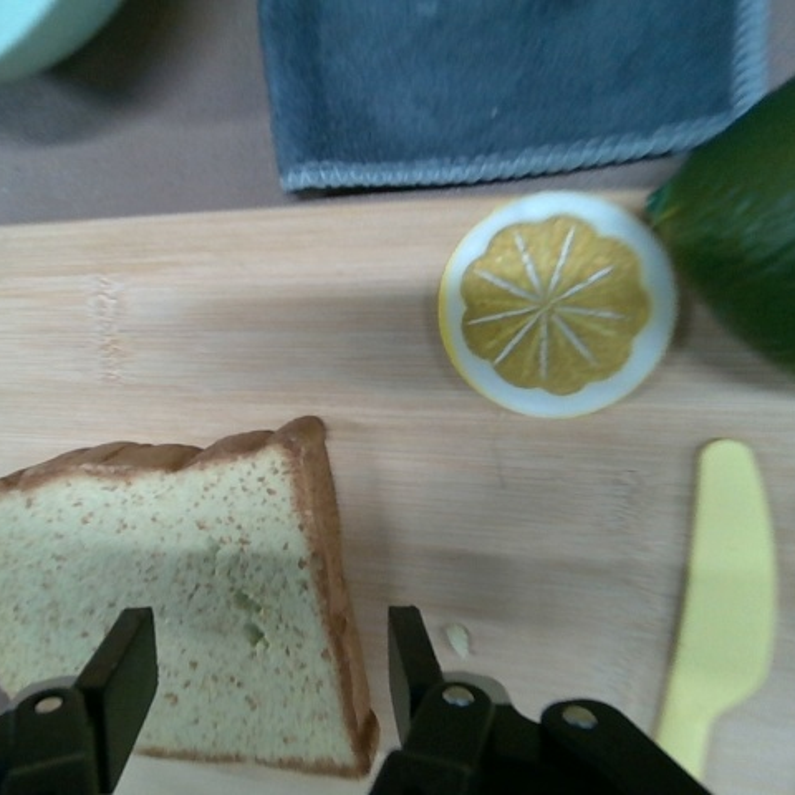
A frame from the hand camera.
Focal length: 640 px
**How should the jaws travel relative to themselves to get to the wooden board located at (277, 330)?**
right by 0.0 centimeters / up by 7.7 centimeters / forward by 3.8 centimeters

